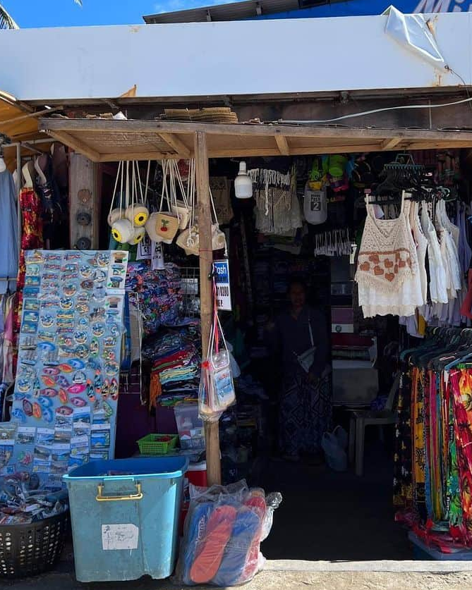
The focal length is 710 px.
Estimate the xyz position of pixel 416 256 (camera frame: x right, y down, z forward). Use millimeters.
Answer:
(1334, -287, 5169)

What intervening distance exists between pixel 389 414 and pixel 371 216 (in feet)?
10.6

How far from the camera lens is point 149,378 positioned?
19.4ft

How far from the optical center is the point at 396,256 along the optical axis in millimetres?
5229

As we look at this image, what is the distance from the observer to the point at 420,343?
7.20m

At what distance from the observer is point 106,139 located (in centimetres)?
499

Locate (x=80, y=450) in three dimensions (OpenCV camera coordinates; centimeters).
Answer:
(-114, 114, 535)

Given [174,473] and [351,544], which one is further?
[351,544]

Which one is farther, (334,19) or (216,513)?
(334,19)

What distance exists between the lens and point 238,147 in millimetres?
5316

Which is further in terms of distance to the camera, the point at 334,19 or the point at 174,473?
the point at 334,19

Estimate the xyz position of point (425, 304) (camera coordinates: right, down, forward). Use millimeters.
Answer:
(1433, 73, 5332)

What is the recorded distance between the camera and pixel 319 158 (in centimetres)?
614

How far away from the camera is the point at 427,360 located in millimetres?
5185

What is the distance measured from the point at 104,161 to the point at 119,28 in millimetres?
1080

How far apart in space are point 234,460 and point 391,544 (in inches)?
60.3

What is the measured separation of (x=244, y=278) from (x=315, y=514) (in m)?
2.83

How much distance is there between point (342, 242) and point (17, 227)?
3259 millimetres

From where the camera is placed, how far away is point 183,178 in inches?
235

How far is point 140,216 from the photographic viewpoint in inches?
226

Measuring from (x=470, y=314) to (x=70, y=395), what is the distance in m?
3.04
